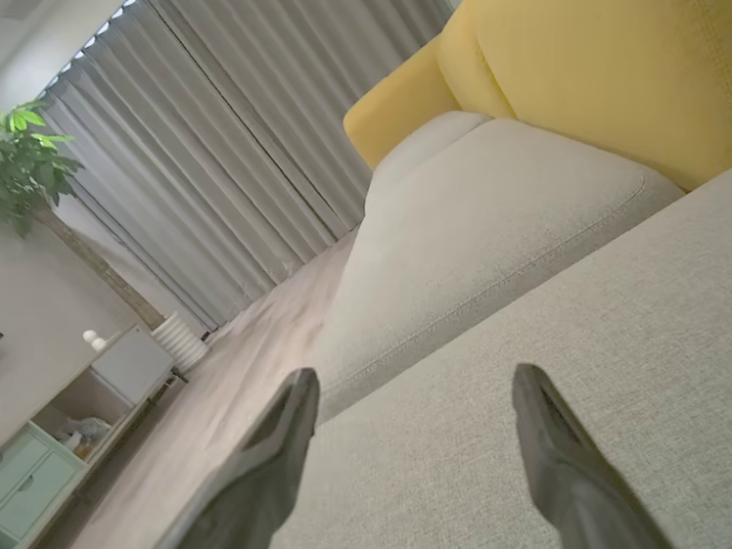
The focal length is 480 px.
[request] Which is closer: the point at 443,261, the point at 53,260?
[reply] the point at 443,261
[request] What is the depth value of the point at 382,457?
[reply] 328 mm
[request] What's the camera's distance to the point at 369,244?
[reply] 1049 mm
[request] Relative to the camera, is the point at 693,59 nearer than the point at 672,251? Write 1 for yes and 0 for no.
[reply] 0
[request] How far into the scene is the point at 229,245, counting from the camera?
[reply] 3911 mm
